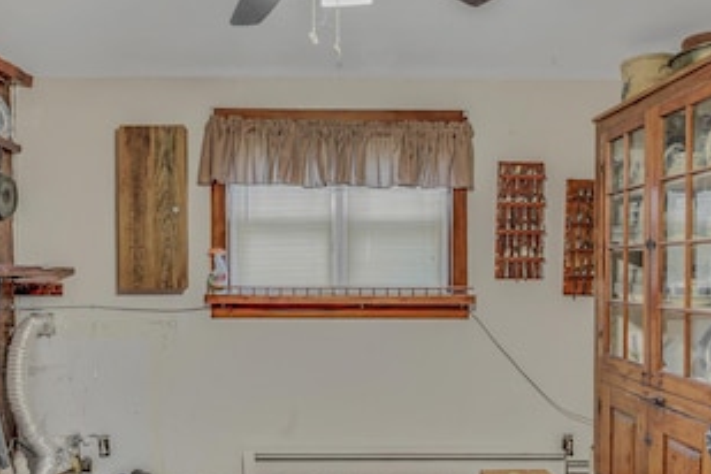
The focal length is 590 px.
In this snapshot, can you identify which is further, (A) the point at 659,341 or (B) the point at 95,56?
(B) the point at 95,56

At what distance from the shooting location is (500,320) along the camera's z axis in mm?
3505

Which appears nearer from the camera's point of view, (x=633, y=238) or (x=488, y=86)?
(x=633, y=238)

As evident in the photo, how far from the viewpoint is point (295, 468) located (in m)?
3.33

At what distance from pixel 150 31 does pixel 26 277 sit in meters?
1.47

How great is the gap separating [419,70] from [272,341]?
1.80 metres

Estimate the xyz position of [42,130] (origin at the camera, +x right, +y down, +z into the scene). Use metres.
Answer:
(-1.88, -0.62, 3.56)

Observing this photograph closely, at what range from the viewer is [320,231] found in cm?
356

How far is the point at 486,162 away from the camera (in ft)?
11.8

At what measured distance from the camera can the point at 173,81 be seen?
3.59 metres

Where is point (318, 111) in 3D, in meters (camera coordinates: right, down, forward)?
(-0.23, -0.72, 3.57)

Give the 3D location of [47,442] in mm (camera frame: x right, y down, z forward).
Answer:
(-1717, 1152, 3115)

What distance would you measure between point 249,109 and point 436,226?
51.7 inches

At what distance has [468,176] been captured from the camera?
11.5 ft

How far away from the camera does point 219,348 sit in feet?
11.3

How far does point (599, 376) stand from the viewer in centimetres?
296

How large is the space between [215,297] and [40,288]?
3.51 feet

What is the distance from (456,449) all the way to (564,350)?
88cm

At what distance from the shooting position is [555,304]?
353cm

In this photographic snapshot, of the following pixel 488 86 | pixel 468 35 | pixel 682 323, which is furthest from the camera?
pixel 488 86

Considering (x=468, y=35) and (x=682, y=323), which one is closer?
(x=682, y=323)

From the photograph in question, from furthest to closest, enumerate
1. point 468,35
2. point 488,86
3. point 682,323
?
1. point 488,86
2. point 468,35
3. point 682,323

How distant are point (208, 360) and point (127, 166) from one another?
1.24 metres
